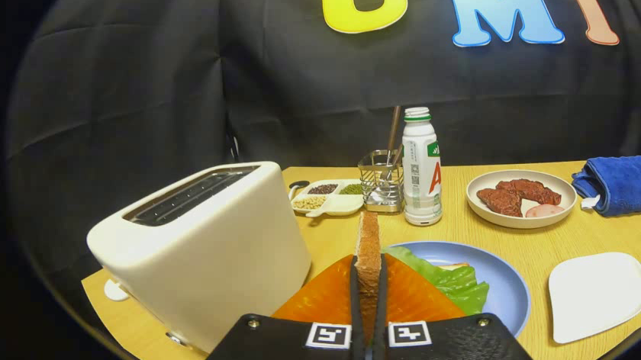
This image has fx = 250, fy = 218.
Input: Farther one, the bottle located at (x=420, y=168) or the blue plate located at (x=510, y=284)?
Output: The bottle
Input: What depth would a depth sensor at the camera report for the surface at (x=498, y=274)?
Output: 206 mm
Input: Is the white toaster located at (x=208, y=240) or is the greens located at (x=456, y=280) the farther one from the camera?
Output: The greens
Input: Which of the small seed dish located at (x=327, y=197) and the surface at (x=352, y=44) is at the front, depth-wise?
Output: The small seed dish located at (x=327, y=197)
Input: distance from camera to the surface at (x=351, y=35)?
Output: 631 mm
